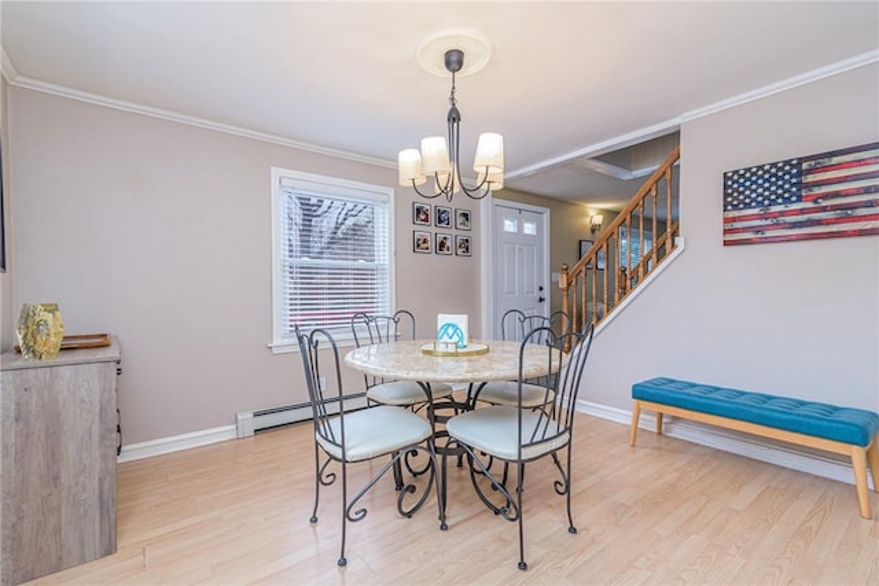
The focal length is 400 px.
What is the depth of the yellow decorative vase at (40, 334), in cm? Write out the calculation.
Edge pixels: (40, 302), (40, 360)
Actual span ≈ 23.7 cm
Span in the image = 360 - 302 = 58 px
Depth = focal length × actual span / span in the image = 400 × 23.7 / 58 = 163.4 cm
